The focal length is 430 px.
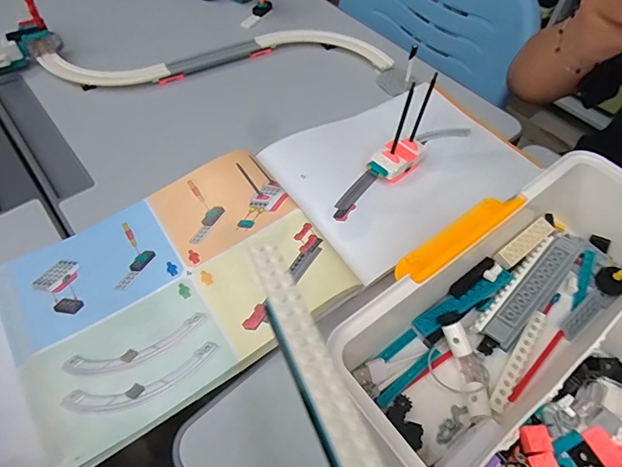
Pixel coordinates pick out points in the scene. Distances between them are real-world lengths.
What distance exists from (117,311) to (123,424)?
0.09m

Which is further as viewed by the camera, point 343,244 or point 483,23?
point 483,23

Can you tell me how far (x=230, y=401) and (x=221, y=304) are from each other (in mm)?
74

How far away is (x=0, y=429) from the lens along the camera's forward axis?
29.2 cm

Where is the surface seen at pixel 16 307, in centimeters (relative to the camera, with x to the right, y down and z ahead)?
(-23.7, 6.0, 34.4)

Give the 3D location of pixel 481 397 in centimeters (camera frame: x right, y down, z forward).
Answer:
(12.0, 11.6, 30.3)

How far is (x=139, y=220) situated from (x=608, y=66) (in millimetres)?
546

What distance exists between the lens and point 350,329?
26.9cm

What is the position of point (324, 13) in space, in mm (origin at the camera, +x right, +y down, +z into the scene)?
(20, -343, 663)

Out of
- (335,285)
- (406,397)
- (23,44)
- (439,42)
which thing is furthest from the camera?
(439,42)

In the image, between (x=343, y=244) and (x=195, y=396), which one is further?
(x=343, y=244)

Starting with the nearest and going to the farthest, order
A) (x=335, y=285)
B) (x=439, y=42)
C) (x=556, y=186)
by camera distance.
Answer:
(x=335, y=285), (x=556, y=186), (x=439, y=42)

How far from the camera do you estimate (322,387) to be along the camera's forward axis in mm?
180

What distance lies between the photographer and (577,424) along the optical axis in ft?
1.00

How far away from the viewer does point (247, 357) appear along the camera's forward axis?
327 millimetres

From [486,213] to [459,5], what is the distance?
52.1 cm

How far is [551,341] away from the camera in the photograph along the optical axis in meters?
0.34

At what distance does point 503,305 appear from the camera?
1.120 feet

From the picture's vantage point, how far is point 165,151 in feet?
1.96

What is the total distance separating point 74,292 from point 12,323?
0.156 feet

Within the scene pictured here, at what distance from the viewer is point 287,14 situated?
2.176 feet

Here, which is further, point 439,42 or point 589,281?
point 439,42

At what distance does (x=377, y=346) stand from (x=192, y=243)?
0.602 ft
